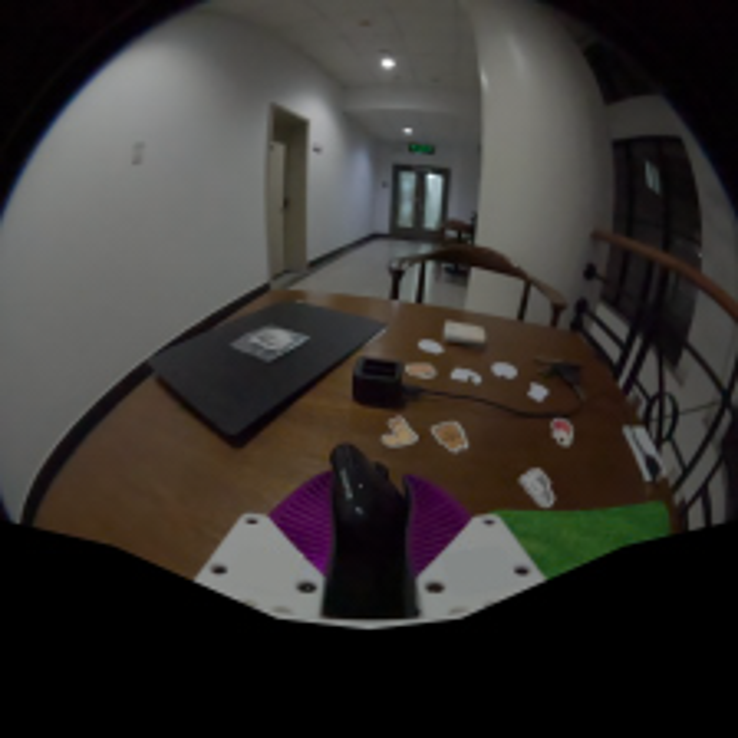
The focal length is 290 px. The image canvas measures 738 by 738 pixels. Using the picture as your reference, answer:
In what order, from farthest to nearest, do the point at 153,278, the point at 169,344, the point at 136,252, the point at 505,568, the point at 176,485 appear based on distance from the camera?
the point at 169,344
the point at 153,278
the point at 136,252
the point at 176,485
the point at 505,568

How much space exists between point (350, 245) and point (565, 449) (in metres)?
5.330

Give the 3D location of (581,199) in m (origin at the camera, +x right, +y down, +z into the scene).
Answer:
(0.988, -0.786, 0.868)

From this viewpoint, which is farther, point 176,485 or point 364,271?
point 364,271

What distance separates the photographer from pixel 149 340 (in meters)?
1.444

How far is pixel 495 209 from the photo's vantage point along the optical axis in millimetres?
1253

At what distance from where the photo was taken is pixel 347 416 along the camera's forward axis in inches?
11.20

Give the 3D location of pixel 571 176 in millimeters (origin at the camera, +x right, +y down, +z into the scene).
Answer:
(934, -886, 827)

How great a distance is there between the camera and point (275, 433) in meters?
0.258

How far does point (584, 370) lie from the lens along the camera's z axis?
387mm

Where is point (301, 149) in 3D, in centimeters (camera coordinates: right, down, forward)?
(-80.0, -256.2, 258.6)

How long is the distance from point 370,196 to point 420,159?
141.4 centimetres

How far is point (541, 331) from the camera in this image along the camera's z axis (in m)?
0.510

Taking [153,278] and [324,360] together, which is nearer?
[324,360]

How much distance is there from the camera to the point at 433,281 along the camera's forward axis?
11.808 ft

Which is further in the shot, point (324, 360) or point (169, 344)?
point (169, 344)

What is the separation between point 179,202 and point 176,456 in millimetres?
1940

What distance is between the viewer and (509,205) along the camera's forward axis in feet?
3.815

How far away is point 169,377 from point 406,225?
6.494 m

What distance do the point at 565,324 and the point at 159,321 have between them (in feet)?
7.852

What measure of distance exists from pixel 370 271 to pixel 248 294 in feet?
5.716

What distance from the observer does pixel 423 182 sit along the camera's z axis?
5248 millimetres

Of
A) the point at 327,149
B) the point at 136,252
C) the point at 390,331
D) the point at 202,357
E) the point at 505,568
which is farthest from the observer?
the point at 327,149
